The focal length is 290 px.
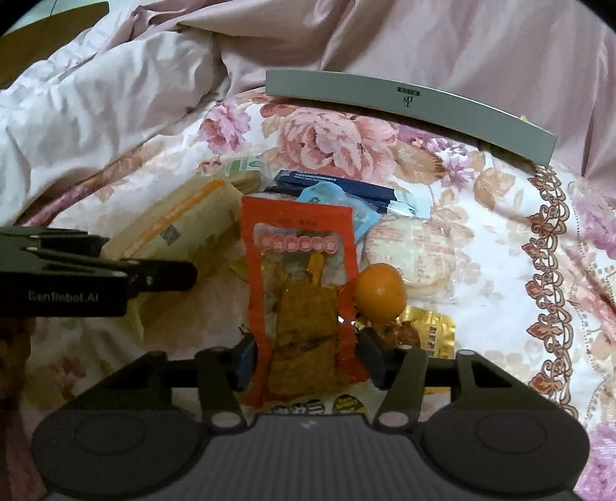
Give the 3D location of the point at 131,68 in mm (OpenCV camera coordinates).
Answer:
(-248, -276, 262)

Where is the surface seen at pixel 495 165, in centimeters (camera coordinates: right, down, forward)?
(18.6, -10.4, 23.0)

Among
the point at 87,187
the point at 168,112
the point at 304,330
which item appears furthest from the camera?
the point at 168,112

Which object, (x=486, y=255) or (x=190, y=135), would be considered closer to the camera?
(x=486, y=255)

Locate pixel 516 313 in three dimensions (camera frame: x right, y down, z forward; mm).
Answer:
(164, 36, 181)

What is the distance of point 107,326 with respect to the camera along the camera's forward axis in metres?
0.151

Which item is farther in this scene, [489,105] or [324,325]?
[489,105]

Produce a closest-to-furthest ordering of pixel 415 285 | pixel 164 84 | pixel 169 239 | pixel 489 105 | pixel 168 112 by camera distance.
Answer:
pixel 169 239, pixel 415 285, pixel 164 84, pixel 168 112, pixel 489 105

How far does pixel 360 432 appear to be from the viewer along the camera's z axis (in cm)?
5.2

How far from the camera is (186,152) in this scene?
1.118 feet

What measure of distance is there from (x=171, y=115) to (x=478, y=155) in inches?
16.91

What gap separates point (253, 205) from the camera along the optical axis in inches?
5.82

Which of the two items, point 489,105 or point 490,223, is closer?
point 490,223

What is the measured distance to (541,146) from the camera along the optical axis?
0.629 feet

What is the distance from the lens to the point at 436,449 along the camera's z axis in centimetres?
4.3

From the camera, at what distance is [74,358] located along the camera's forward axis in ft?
0.435

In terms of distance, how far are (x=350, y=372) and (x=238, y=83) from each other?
48.2 centimetres

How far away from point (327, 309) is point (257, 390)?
53 mm

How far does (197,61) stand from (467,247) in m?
0.470

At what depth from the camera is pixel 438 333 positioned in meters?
0.171

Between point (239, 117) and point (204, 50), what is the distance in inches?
6.82

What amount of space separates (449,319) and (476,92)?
1.623ft

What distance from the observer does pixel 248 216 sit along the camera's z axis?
0.146m
